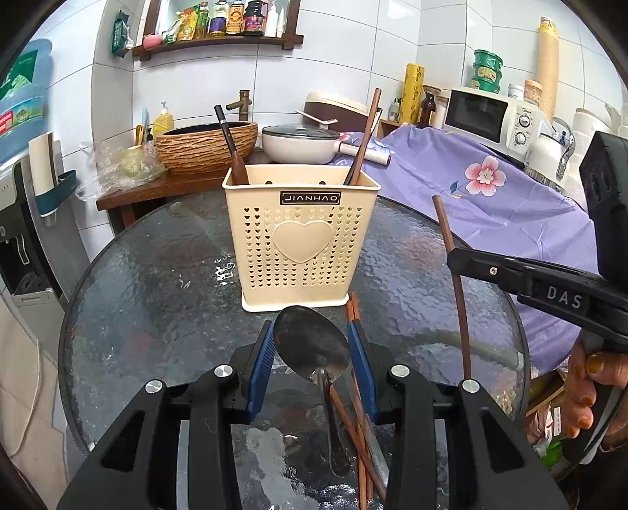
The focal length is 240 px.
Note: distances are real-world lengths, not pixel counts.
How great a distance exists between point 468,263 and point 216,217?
0.454 meters

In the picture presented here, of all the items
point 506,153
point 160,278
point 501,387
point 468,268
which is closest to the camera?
point 468,268

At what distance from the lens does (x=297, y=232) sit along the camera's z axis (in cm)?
21.8

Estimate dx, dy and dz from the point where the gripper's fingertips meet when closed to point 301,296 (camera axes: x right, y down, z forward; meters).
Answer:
(-0.014, 0.003, 0.146)

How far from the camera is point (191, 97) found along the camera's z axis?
2.546 feet

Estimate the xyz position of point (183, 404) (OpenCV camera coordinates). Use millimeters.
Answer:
(-43, 46, 61)

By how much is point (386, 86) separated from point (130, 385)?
1.504 metres

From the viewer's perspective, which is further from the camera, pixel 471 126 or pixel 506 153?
pixel 471 126

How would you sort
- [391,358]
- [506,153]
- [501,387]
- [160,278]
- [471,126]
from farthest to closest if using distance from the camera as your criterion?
1. [471,126]
2. [506,153]
3. [160,278]
4. [501,387]
5. [391,358]

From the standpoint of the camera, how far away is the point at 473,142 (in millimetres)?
705

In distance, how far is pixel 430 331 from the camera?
0.274 metres

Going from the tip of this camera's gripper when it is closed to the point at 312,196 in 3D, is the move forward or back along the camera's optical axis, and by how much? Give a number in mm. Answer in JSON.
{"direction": "forward", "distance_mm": 67}

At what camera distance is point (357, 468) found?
0.143m

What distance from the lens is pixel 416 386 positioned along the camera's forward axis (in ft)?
0.216

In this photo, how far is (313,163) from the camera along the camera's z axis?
760 millimetres

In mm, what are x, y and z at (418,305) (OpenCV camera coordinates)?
(147, 58, 310)

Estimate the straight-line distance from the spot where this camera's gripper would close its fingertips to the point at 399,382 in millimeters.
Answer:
68

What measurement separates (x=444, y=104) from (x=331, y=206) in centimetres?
108.7

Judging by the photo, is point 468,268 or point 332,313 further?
point 332,313

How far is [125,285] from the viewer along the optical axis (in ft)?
0.920

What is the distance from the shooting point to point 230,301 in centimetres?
28.8

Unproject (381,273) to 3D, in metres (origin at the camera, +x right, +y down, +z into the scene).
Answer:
(0.104, 0.014, 0.359)

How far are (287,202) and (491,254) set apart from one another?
0.528 ft

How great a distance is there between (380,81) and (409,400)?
4.660 feet

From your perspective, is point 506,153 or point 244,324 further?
point 506,153

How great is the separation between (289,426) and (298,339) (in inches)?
4.62

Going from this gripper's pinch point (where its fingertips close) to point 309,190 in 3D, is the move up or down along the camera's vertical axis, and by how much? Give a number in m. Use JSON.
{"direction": "up", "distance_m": 0.096}
